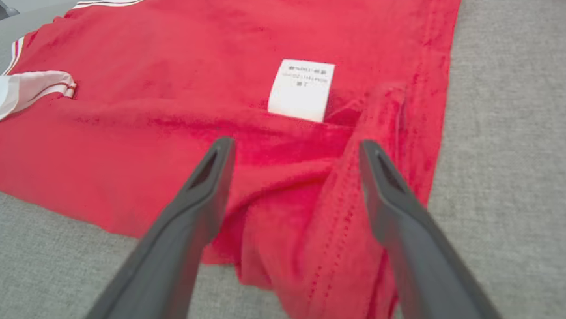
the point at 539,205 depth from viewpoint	12.3 cm.
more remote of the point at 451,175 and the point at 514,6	The point at 514,6.
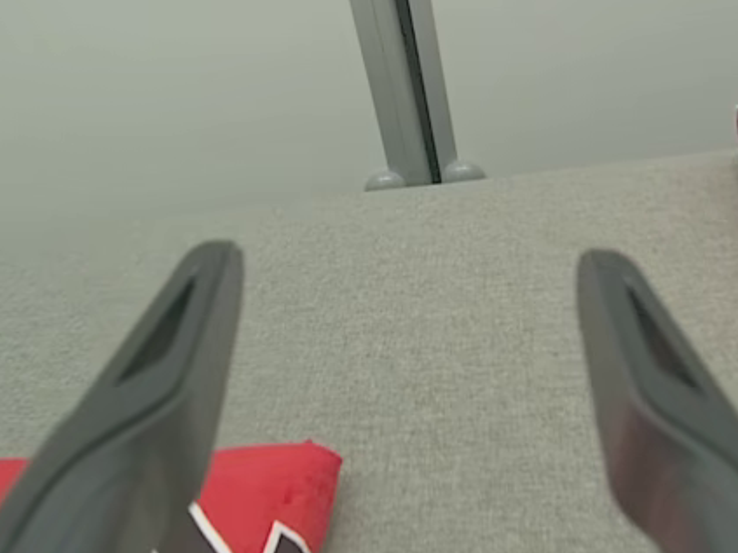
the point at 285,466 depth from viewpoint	24.6 cm.
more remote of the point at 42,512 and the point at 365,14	The point at 365,14.
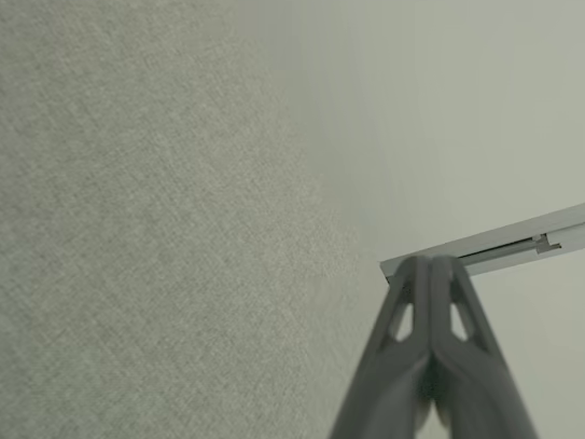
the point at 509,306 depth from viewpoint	75.3 cm.
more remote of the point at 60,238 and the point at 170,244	The point at 170,244.
